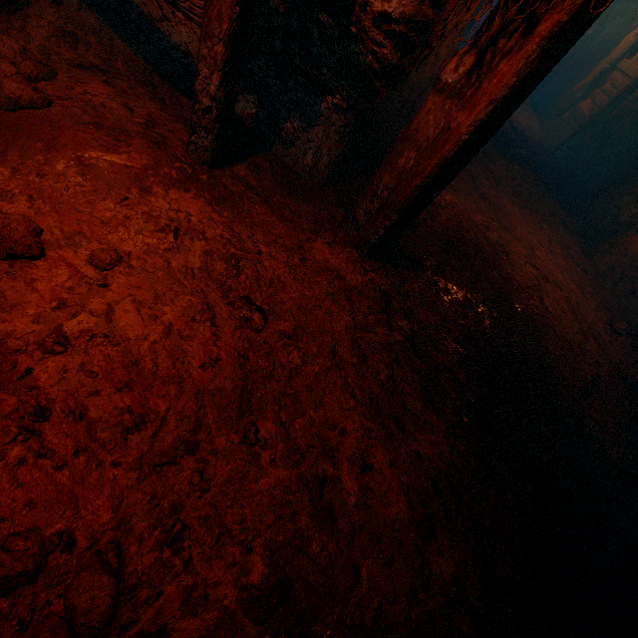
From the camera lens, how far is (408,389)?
247cm

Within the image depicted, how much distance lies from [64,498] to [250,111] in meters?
3.49

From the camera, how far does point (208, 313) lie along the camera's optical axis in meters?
2.05

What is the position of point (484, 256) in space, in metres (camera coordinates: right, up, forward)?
(2.11, 0.79, 4.05)

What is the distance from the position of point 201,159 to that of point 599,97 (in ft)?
41.1

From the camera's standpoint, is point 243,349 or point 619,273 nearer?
point 243,349

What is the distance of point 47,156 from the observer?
197 centimetres

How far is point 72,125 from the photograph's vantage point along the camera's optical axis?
215 cm

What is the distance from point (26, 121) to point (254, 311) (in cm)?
188

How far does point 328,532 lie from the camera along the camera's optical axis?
1.73 meters

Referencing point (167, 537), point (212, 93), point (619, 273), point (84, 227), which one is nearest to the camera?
point (167, 537)

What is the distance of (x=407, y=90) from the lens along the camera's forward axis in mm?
4457

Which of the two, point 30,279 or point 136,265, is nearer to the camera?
point 30,279

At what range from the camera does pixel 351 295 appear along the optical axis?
271 cm

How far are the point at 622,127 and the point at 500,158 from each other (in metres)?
4.95

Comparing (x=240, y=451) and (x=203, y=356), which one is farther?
(x=203, y=356)

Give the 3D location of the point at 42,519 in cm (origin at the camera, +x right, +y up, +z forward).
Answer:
(-114, -83, 131)

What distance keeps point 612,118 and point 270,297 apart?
1109 centimetres

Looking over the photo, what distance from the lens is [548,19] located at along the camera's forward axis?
1.56m

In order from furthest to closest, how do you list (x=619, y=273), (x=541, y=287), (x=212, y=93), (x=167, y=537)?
(x=619, y=273)
(x=541, y=287)
(x=212, y=93)
(x=167, y=537)

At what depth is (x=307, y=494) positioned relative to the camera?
1.82m

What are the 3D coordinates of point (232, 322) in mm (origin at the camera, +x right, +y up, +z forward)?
(-577, -23, 2135)

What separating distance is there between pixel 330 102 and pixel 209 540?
3.43m
